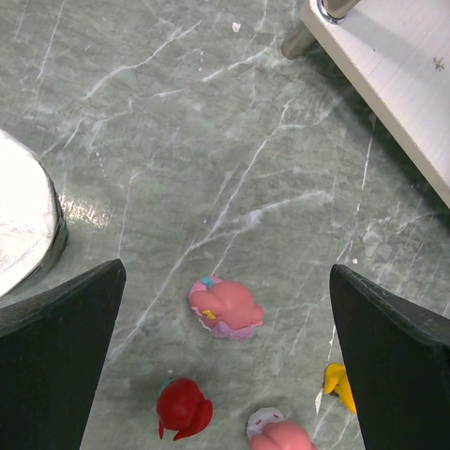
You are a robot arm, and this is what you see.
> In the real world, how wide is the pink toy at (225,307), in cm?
~4.1 cm.
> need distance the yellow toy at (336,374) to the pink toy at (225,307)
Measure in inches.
~6.0 in.
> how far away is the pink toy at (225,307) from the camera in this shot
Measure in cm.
~26.0 cm.
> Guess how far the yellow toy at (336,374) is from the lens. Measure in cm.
~34.1 cm.
